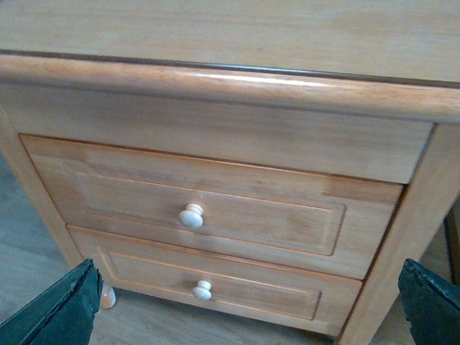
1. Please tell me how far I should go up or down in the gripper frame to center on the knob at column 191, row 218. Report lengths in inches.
It's 5.6 in down in the gripper's frame.
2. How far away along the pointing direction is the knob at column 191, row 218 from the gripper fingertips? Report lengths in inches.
About 8.9 in, forward only.
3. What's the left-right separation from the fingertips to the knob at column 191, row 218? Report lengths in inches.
1.2 in left, more or less.
